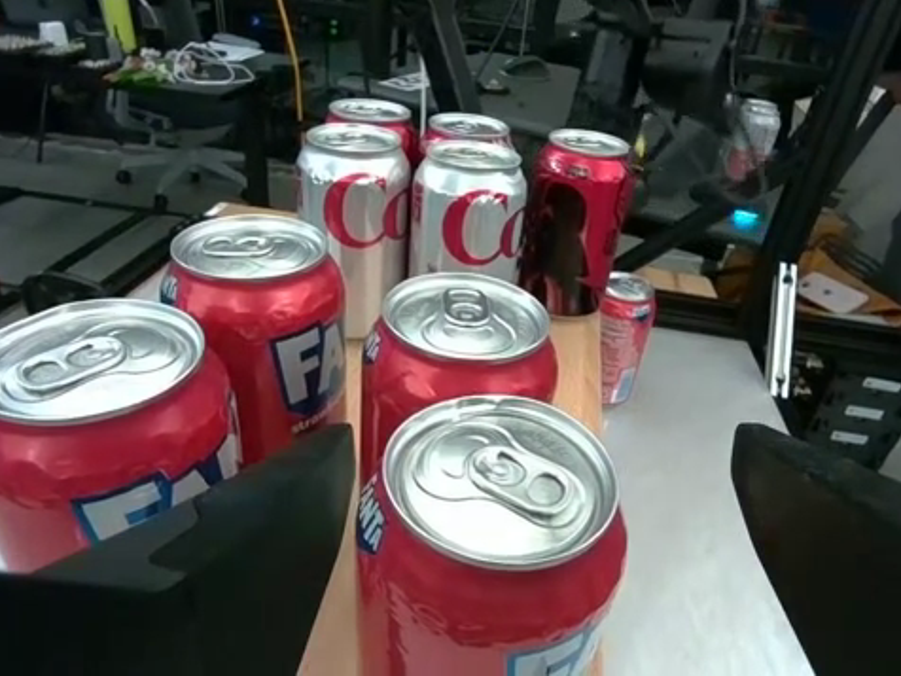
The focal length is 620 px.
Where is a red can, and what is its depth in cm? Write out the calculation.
Pixel: (459, 343)
Edges: (362, 390), (544, 312)
Apparent size = sqrt((544 - 362)^2 + (390 - 312)^2) = 198 px
Actual size: about 6.4 cm
Distance from the camera = focal length * actual size / apparent size = 620 * 6.4 / 198 = 20.0 cm
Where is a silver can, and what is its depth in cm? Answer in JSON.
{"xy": [353, 165], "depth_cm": 32.9}
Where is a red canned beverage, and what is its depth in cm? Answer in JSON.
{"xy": [95, 423], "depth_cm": 14.2}
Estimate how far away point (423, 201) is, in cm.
33.9
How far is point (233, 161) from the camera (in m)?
3.416
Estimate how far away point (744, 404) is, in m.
0.648
